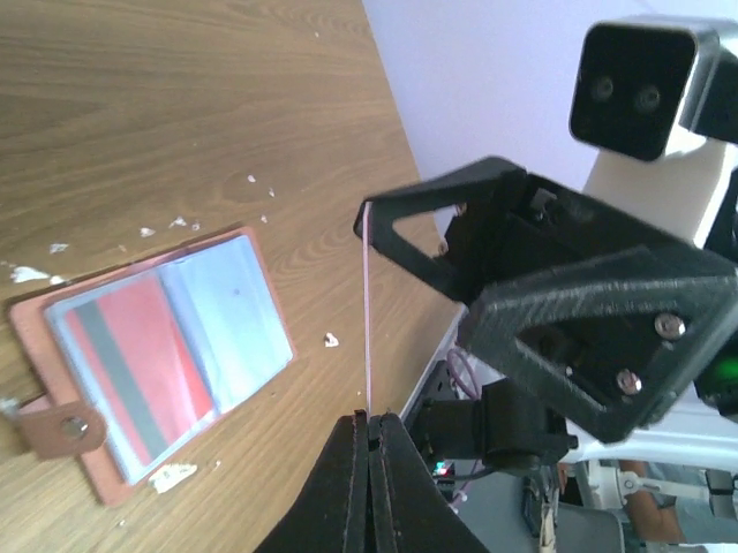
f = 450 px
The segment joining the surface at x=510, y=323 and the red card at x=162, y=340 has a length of 20 cm.
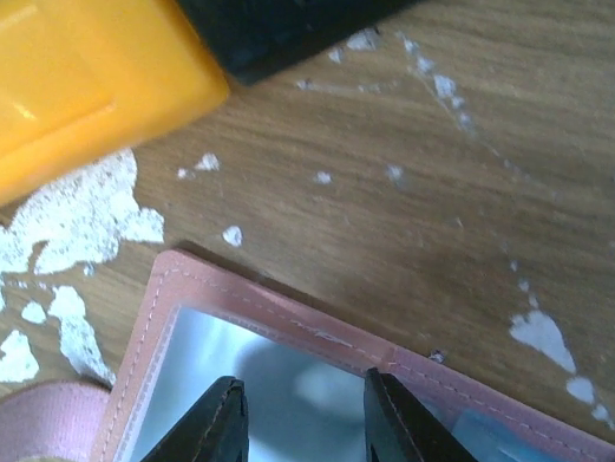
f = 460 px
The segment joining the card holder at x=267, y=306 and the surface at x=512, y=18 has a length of 8 cm.
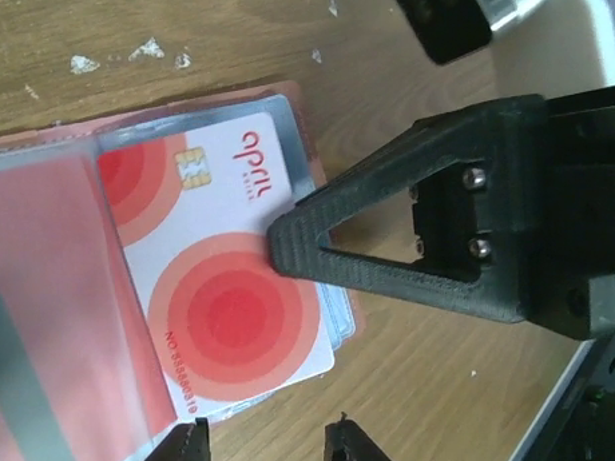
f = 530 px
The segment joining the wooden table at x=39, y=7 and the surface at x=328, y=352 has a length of 14 cm.
